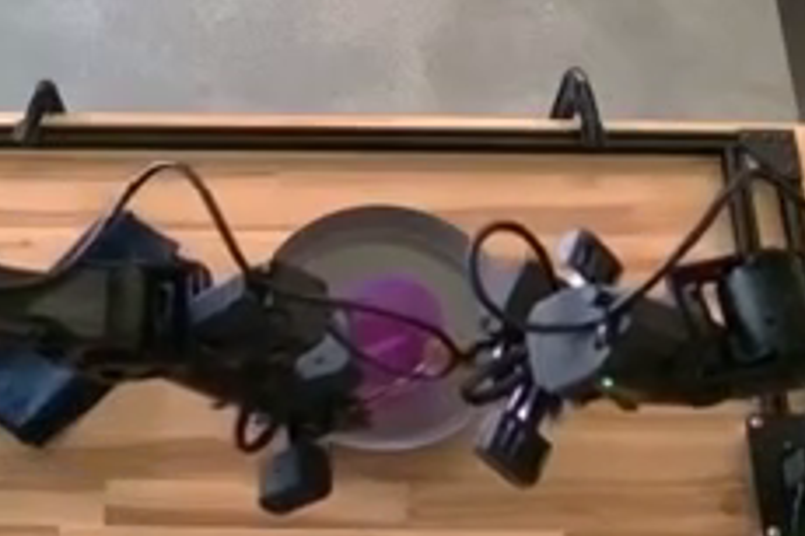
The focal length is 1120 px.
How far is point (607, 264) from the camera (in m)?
0.78
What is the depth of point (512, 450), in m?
0.72
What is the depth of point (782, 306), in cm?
62.1
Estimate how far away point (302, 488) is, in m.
0.81
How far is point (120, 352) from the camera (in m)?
0.74
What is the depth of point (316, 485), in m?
0.81
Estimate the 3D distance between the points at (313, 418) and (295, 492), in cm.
6.0
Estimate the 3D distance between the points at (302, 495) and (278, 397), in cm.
7.5
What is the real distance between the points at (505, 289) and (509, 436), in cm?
9.5
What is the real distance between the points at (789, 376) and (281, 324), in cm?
30.8
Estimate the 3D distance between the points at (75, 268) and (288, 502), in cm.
23.6
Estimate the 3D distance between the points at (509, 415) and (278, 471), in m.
0.19
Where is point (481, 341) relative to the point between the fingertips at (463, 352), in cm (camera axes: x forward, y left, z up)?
-2.0, -1.0, 0.8
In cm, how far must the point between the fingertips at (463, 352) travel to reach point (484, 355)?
3.5
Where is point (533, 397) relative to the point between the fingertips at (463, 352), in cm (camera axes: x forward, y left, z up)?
-8.2, -3.5, -2.8
